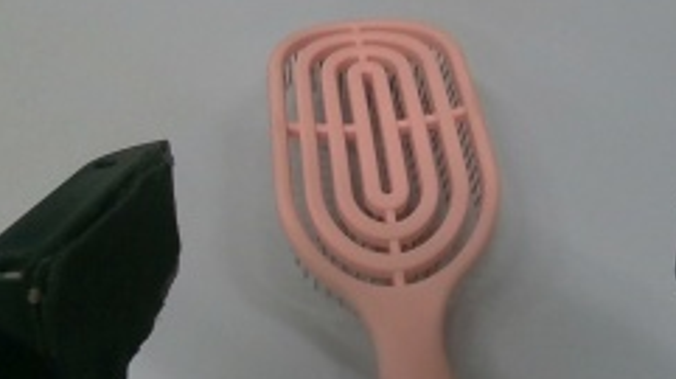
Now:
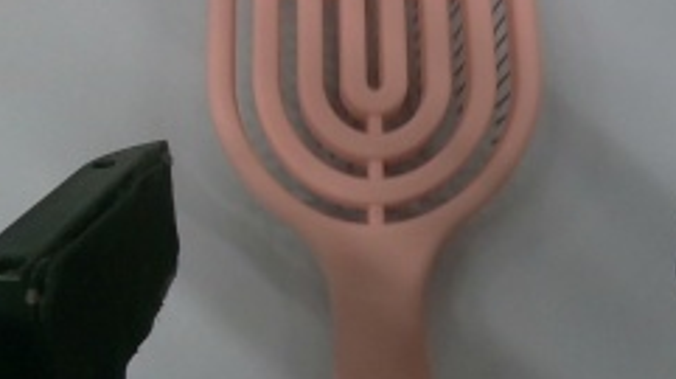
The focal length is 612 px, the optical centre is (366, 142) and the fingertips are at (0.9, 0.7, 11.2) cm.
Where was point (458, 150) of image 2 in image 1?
[450, 227]
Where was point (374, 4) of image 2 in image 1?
[380, 140]
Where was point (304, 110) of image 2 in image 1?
[341, 213]
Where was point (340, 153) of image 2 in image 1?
[370, 239]
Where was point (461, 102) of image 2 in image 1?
[447, 196]
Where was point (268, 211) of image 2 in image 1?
[321, 283]
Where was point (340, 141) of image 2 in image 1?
[368, 229]
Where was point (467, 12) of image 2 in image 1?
[442, 137]
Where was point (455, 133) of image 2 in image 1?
[446, 216]
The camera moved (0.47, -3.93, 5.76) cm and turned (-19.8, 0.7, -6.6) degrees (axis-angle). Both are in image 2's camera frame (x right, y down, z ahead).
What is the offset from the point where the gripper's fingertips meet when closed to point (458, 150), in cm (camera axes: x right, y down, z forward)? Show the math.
Same point in image 1: (450, 227)
Lens distortion: small
With the camera's turn undone = (450, 227) rotated by (19.8, -0.7, 6.6) degrees = (445, 22)
Parallax in y = 22 − 150 = -128 px
Pixels from centre = 22 − 142 = -120 px
Depth = (focal length × move down − pixels from centre × move ahead) / parallax = (612 × (-3.93) − (-120) × 5.76) / (-128) = (-2405.16 − (-691.2)) / (-128) = -1713.96 / (-128) = 13.4 cm
Right of the camera = (x − centre x) × depth / focal length = (458 − 366) × 13.4 / 612 = 2.0 cm
Down from the camera = (y − centre y) × depth / focal length = (150 − 142) × 13.4 / 612 = 0.2 cm
Offset = (right, down, depth) − fingertips = (2.0, 0.2, 13.4) − (0.9, 0.7, 11.2) = (1.1, -0.5, 2.2) cm
Between the fingers? no
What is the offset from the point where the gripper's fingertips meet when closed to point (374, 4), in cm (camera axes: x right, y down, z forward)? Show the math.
Same point in image 1: (380, 140)
Lens distortion: small
With the camera's turn undone = (380, 140) rotated by (19.8, -0.7, 6.6) degrees = (386, -79)
Parallax in y = -79 − 4 = -83 px
Pixels from centre = -79 − 142 = -221 px
Depth = (focal length × move down − pixels from centre × move ahead) / parallax = (612 × (-3.93) − (-221) × 5.76) / (-83) = (-2405.16 − (-1272.96)) / (-83) = -1132.2 / (-83) = 13.6 cm
Right of the camera = (x − centre x) × depth / focal length = (374 − 366) × 13.6 / 612 = 0.2 cm
Down from the camera = (y − centre y) × depth / focal length = (4 − 142) × 13.6 / 612 = -3.1 cm
Offset = (right, down, depth) − fingertips = (0.2, -3.1, 13.6) − (0.9, 0.7, 11.2) = (-0.7, -3.8, 2.4) cm
Between the fingers? no
